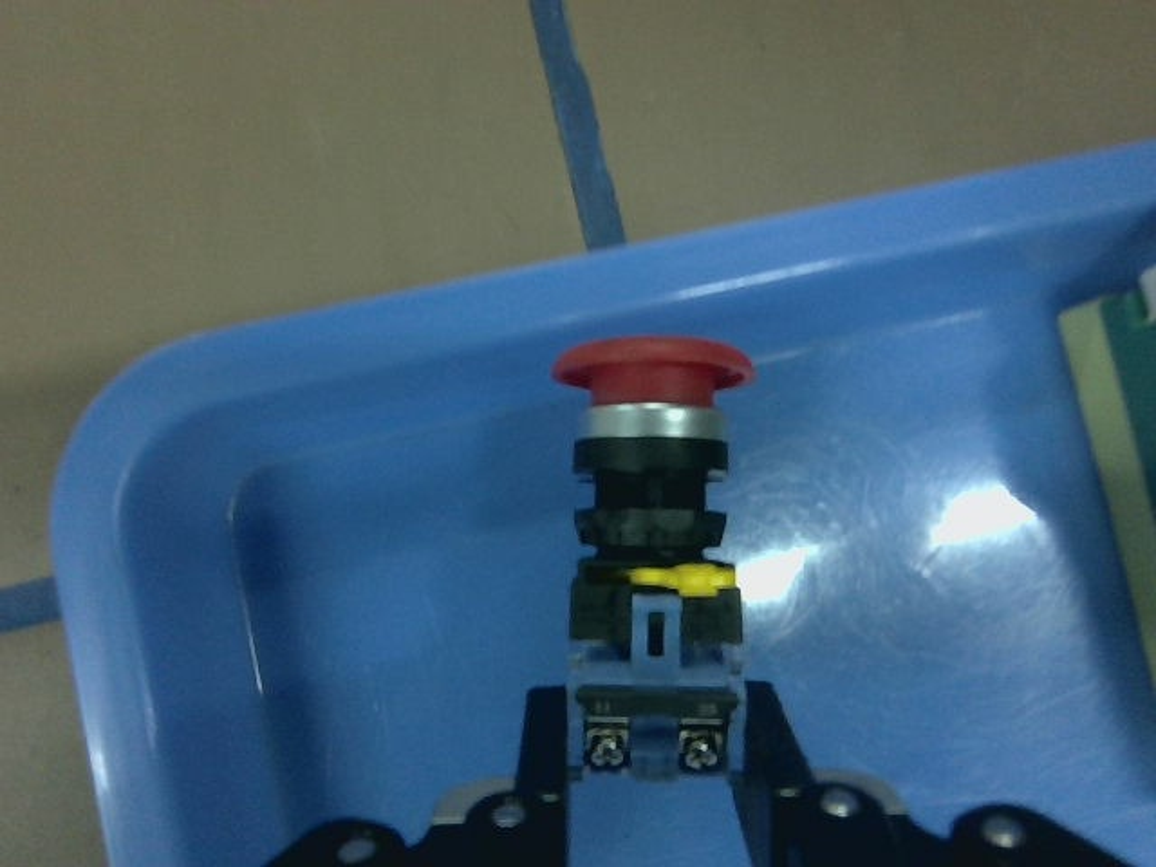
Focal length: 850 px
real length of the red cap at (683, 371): 37 millimetres
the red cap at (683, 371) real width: 11 millimetres
